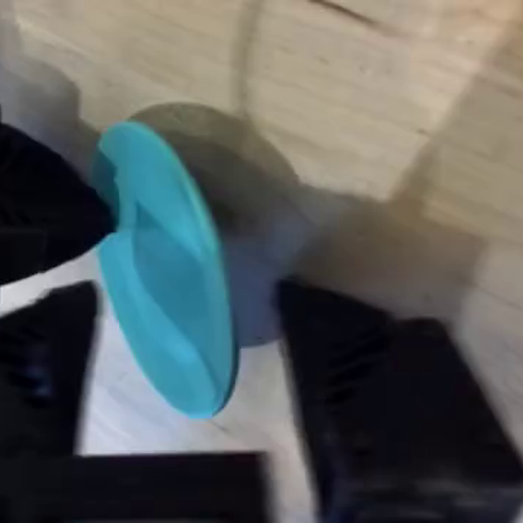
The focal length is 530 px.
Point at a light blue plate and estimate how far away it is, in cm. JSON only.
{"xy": [159, 253], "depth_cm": 21.4}
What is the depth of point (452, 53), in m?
0.140
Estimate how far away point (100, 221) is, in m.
0.222
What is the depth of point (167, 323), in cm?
22.1
